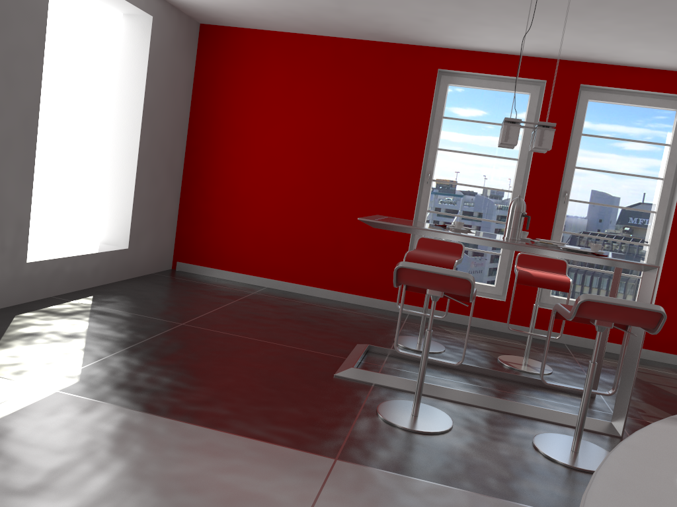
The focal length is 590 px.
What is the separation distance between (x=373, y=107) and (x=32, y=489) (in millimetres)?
4592

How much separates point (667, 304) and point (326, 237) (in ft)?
10.7

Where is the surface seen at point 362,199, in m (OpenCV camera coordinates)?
(0.24, -0.54, 5.87)

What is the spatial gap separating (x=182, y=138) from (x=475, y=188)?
3.04m

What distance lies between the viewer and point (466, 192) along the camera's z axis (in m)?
5.77

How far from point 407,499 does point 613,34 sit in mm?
3838

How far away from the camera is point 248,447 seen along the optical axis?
8.37ft

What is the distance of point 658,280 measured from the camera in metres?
5.38

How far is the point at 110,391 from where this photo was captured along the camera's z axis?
293 centimetres

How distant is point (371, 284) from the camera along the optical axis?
5.93 metres

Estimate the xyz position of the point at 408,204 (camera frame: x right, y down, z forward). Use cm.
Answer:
(69, -49, 578)

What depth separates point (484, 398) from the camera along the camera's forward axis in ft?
11.6

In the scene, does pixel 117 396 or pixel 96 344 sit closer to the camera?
pixel 117 396

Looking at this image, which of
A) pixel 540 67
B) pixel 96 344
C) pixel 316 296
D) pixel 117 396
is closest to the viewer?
pixel 117 396

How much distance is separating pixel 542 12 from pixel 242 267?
3690 mm

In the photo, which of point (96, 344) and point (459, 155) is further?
point (459, 155)

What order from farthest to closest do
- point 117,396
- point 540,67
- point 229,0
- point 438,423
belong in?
point 540,67 → point 229,0 → point 438,423 → point 117,396

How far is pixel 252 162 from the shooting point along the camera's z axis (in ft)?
19.9

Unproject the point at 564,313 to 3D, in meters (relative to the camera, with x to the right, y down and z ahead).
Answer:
(1.12, 0.30, 2.89)

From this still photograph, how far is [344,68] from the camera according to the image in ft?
19.0

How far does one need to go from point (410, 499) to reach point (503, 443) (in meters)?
0.88

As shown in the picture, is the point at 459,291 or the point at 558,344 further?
the point at 558,344

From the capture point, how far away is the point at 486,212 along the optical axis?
18.9 feet
